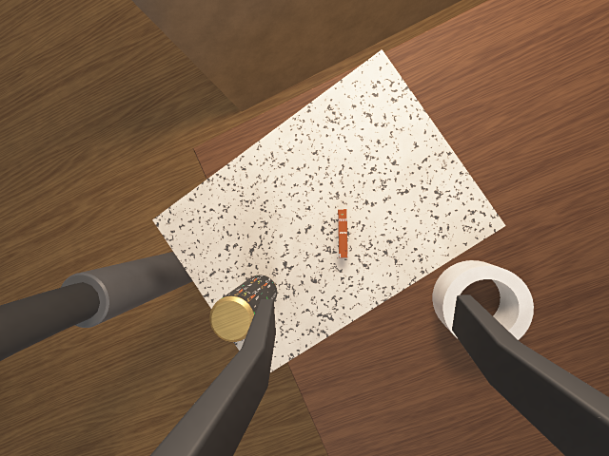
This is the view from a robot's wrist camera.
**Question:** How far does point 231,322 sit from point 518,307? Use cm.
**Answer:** ~35.9 centimetres

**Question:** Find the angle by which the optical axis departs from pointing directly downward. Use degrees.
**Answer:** ~7°

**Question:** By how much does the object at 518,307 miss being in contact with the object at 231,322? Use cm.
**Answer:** ~22.9 centimetres

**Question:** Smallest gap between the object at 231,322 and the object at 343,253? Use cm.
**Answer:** ~10.6 centimetres

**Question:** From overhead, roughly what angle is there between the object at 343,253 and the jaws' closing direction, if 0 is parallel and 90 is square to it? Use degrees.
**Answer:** ~90°

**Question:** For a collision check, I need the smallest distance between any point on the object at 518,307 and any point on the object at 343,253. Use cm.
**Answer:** ~13.2 centimetres

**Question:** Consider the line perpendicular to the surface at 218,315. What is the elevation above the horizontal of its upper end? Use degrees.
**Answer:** ~89°

